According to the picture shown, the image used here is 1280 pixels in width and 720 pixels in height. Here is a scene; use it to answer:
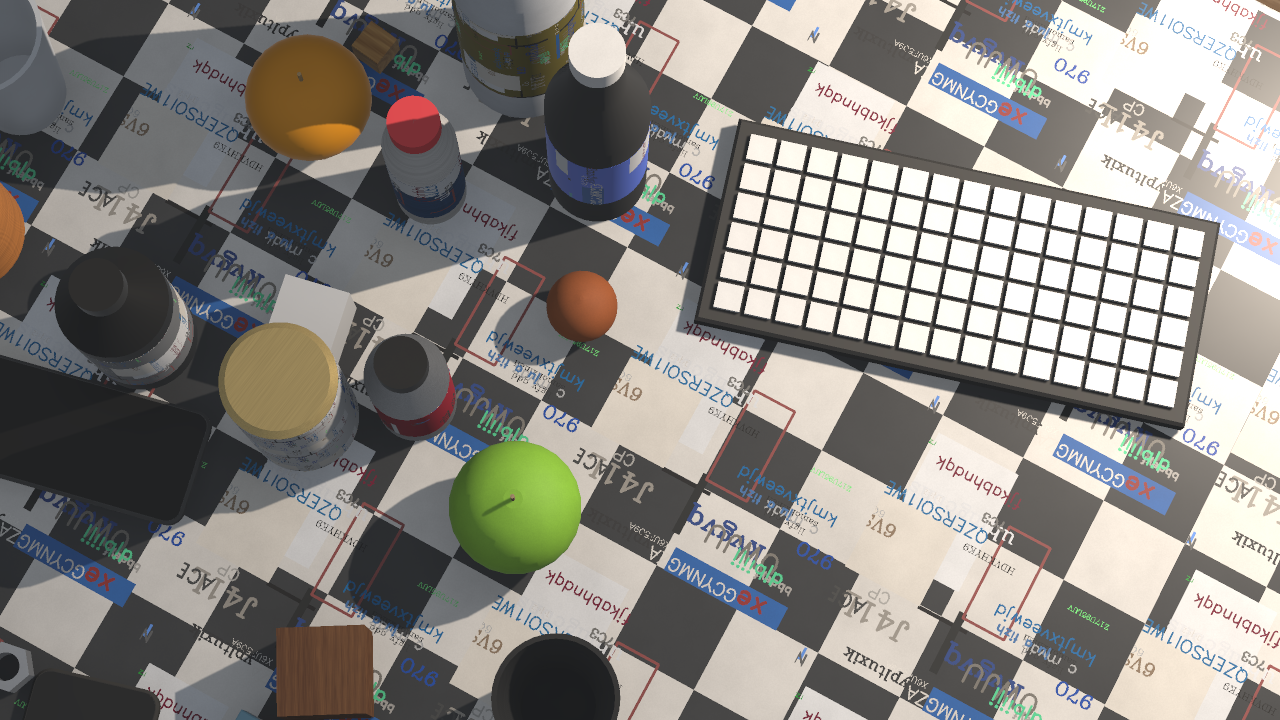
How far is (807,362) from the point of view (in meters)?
1.408

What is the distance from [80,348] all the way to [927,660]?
52.3 cm

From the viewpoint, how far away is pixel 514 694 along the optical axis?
1337 millimetres

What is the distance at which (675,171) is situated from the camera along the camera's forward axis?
1.431 metres

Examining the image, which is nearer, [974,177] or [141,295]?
[141,295]

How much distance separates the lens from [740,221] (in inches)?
55.53

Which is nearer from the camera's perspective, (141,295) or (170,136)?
(141,295)

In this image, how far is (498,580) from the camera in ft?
4.522

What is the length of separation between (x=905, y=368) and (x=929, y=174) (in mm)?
121

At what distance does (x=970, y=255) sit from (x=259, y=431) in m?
0.442

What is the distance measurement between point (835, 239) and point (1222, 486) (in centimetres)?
27.6

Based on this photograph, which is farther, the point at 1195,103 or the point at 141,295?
the point at 1195,103

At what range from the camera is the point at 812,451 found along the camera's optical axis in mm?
1397

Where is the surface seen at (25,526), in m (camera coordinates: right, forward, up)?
(-0.365, 1.380, -0.099)

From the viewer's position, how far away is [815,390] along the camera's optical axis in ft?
4.608

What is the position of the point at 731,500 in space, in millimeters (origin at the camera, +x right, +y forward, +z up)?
(55, 1390, -84)

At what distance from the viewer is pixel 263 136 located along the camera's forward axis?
138.6cm

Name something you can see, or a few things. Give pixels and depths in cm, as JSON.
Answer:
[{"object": "bottle", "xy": [410, 387], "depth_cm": 128.2}]
